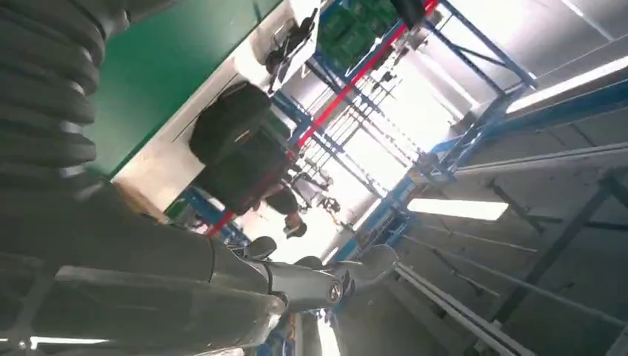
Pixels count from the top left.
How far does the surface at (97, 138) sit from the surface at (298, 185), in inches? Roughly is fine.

Straight line: 138 inches.

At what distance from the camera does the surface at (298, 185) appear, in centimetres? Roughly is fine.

Approximately 407 centimetres.

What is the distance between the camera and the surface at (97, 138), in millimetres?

About 576 millimetres from the camera.

